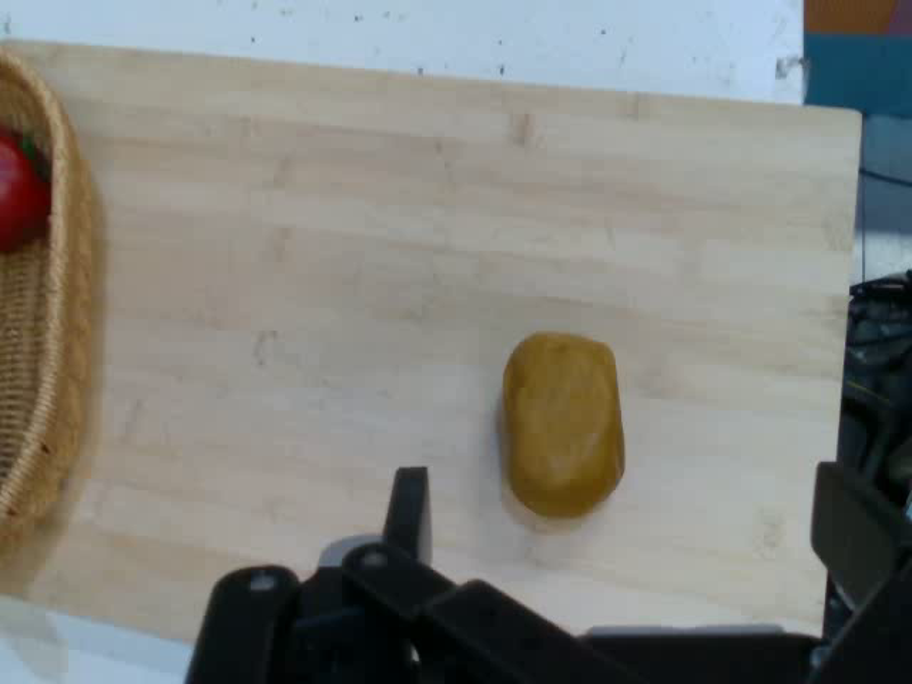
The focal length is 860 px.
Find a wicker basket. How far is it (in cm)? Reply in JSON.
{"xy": [43, 431], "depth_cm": 43.2}
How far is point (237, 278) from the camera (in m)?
0.512
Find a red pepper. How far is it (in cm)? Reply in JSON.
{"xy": [23, 188], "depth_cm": 48.1}
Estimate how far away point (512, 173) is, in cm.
51.5
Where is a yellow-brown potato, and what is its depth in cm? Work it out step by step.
Location: (562, 402)
Endpoints: (557, 334), (569, 515)
Size in the image = sqrt((569 - 557)^2 + (515 - 334)^2) = 181 px
Real size: about 8.7 cm
Depth = focal length * real size / size in the image = 860 * 8.7 / 181 = 41.3 cm
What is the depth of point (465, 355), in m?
0.473
